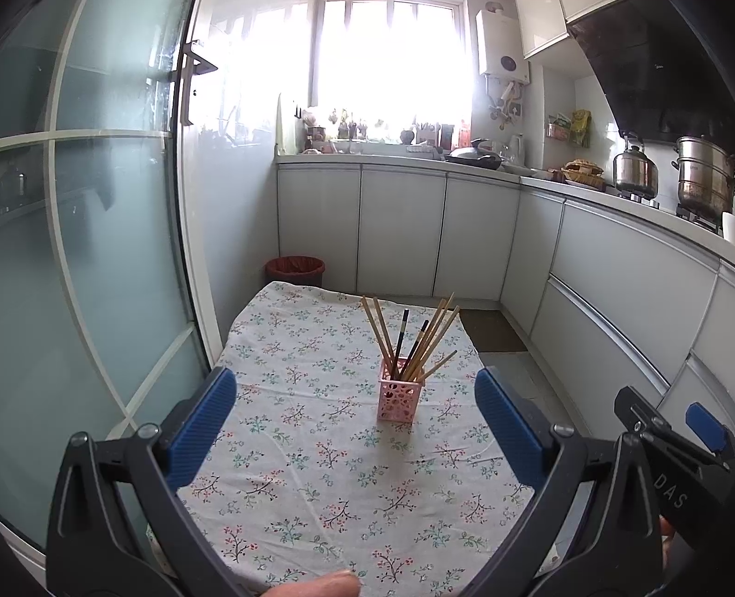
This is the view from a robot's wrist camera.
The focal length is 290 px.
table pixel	(x=321, y=507)
